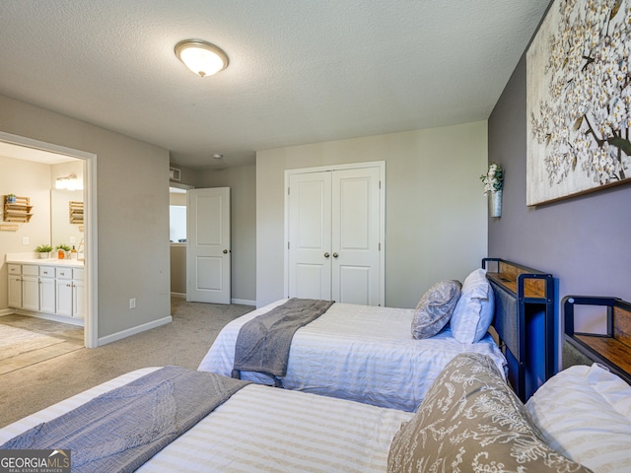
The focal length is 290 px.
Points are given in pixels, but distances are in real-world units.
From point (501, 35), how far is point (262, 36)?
1510 mm

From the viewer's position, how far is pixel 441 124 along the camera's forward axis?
332 cm

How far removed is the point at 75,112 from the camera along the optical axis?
295 centimetres

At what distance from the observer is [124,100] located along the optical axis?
267cm

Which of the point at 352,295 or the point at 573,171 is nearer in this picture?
the point at 573,171

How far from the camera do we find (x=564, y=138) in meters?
1.29

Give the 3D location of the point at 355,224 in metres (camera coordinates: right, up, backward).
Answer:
(0.52, 0.16, -3.79)

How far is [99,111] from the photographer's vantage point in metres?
2.93

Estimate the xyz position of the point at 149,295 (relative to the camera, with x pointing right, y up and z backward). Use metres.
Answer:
(-2.29, -0.81, -3.99)

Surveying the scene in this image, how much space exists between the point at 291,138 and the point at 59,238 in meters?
4.51

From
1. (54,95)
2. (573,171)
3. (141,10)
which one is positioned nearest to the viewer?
(573,171)

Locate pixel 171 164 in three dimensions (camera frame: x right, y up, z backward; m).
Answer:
(-2.55, 1.28, -5.12)

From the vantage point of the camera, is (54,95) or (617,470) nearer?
(617,470)

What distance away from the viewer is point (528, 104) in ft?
5.84

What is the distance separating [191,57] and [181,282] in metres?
5.03

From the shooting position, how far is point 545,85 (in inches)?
59.5

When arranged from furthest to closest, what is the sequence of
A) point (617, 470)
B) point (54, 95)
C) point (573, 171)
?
point (54, 95)
point (573, 171)
point (617, 470)

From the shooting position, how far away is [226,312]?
15.8 feet

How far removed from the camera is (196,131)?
3533mm

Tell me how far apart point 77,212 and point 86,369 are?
3.25 meters

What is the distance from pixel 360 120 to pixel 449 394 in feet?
9.75

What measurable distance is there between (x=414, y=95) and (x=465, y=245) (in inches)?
68.5

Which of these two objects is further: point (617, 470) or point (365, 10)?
point (365, 10)
